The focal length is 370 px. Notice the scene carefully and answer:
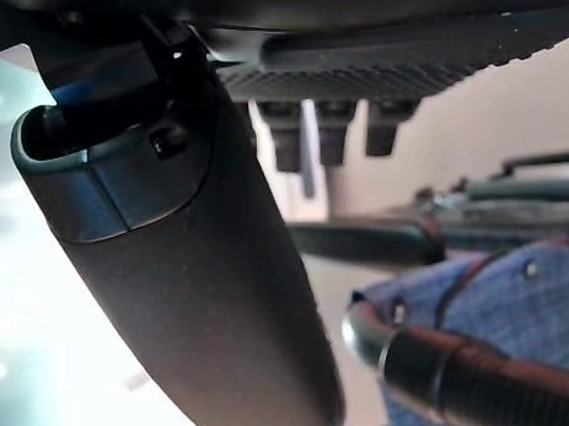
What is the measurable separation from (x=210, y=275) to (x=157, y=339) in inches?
0.66

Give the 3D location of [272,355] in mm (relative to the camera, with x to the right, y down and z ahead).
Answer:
(-2, 28, 72)

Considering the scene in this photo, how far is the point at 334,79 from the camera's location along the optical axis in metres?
0.08

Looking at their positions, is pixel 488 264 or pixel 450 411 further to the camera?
pixel 488 264

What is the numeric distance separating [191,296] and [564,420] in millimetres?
121

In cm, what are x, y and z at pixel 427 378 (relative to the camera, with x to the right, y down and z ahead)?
(5.4, 6.2, 13.9)

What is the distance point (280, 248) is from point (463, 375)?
105mm

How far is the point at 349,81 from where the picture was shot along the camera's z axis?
83 millimetres

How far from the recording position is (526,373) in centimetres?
12.5

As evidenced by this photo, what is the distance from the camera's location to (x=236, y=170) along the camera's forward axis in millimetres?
63

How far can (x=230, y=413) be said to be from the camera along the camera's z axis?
0.08 metres

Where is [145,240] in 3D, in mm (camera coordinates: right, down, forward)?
(-23, 4, 60)

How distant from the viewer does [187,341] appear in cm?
6.9

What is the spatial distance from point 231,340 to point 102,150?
0.132ft

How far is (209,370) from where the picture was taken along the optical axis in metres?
0.07

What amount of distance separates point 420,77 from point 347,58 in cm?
2.5

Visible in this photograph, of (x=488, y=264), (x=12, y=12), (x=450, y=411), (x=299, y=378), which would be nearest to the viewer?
(x=12, y=12)

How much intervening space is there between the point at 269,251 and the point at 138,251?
0.02m

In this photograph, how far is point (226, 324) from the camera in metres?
0.07

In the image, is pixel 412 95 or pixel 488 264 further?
pixel 488 264

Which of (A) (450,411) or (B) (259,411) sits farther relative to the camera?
(A) (450,411)

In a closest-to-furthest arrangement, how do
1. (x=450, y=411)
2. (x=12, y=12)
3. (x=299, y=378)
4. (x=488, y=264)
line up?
(x=12, y=12) → (x=299, y=378) → (x=450, y=411) → (x=488, y=264)

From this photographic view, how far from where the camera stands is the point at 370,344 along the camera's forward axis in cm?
16.5
